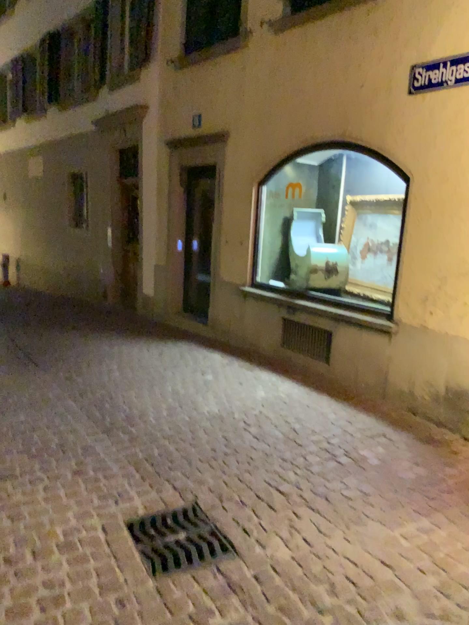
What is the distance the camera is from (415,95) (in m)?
3.84

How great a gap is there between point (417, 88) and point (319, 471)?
9.22 ft

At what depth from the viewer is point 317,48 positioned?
4.62 m

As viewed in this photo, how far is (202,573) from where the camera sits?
7.11 ft

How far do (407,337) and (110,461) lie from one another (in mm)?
2374

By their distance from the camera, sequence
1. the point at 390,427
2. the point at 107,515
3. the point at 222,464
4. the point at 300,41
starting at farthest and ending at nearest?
the point at 300,41 > the point at 390,427 > the point at 222,464 > the point at 107,515

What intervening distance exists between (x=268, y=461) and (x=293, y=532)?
761mm

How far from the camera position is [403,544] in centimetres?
236

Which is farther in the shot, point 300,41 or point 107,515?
point 300,41

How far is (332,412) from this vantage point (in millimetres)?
4074

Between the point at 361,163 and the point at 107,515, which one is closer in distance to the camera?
the point at 107,515

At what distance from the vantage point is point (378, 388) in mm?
4266

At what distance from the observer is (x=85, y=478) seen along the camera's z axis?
2.94 m

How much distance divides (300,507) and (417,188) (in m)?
2.47

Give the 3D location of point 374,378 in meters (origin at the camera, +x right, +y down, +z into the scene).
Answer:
(1.16, 0.60, 4.30)

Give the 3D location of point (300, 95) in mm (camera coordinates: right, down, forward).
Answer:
(613, -1931, 4777)

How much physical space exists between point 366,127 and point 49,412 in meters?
3.37

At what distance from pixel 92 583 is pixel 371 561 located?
45.7 inches

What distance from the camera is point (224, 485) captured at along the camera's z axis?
292 cm

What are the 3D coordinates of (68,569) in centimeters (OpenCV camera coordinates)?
(-68, 109, 215)

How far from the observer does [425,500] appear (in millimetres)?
2777

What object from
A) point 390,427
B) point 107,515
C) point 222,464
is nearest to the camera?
point 107,515
